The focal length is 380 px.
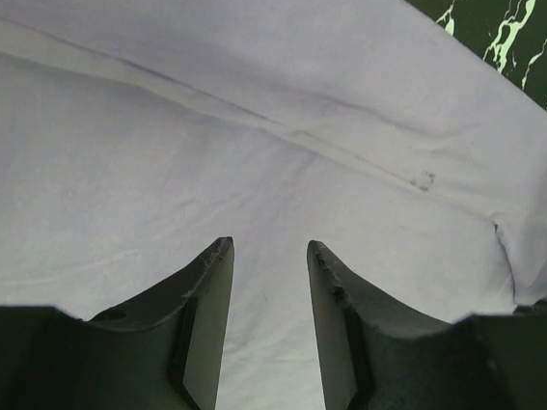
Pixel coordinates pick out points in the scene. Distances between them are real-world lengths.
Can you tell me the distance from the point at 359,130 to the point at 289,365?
19.2cm

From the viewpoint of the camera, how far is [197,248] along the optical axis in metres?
0.230

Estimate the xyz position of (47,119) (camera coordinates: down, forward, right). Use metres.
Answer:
(-0.040, 0.173, -0.105)

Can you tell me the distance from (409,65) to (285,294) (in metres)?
0.177

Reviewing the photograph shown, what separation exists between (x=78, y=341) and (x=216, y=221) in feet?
0.609

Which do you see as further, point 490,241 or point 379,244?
point 490,241

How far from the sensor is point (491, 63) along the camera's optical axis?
26.4 centimetres

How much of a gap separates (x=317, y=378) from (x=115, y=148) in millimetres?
253

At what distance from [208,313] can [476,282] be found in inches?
13.35

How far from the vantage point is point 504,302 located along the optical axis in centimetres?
39.7

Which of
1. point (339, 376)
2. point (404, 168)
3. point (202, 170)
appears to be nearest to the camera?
point (339, 376)

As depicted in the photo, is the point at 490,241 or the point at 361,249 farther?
the point at 490,241

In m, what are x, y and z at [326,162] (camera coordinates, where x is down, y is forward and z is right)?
(-0.027, 0.243, 0.034)

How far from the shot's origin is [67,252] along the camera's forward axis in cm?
20.1

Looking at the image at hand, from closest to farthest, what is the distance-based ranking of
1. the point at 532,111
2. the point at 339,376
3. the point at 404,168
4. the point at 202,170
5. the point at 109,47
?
the point at 339,376 < the point at 109,47 < the point at 202,170 < the point at 404,168 < the point at 532,111

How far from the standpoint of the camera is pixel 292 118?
221 millimetres

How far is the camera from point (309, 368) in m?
0.314

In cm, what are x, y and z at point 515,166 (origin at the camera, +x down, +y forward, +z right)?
(-3.3, 31.6, 20.6)

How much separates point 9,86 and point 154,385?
0.163 metres

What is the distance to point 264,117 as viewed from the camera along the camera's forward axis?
0.214 meters

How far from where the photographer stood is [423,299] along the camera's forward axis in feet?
1.112

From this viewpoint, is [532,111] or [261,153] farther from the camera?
[532,111]

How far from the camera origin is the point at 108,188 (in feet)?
0.645
